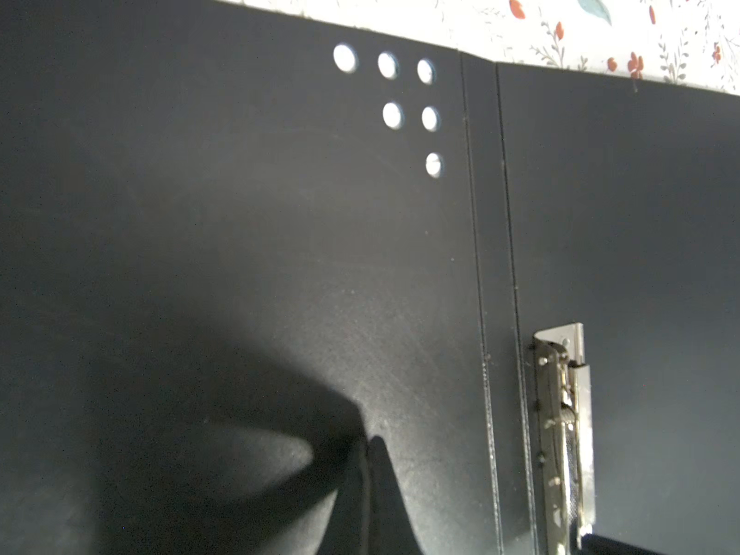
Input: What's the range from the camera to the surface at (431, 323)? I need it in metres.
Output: 0.106 metres.
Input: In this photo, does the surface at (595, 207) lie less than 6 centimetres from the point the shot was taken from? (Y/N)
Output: N.
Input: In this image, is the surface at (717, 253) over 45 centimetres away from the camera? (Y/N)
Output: N.
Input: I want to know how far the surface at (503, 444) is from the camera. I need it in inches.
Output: 4.7 inches.
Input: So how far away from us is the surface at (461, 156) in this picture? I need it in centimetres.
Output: 11.3 centimetres.
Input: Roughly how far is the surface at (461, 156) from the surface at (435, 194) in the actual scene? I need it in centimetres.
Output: 1.8 centimetres.
